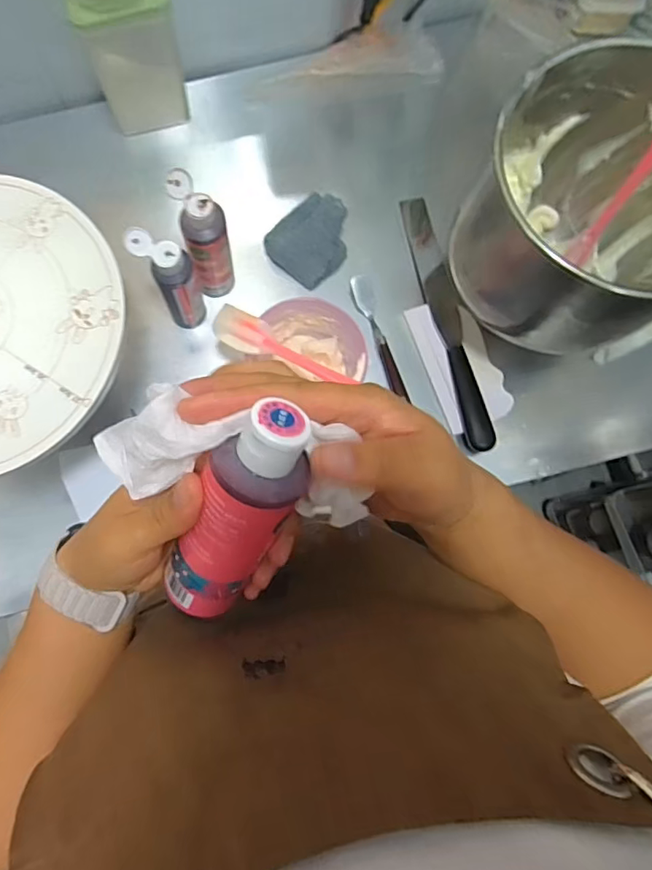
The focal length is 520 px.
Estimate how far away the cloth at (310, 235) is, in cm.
61.4
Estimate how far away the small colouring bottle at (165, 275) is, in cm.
55.4
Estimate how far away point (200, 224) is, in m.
0.526
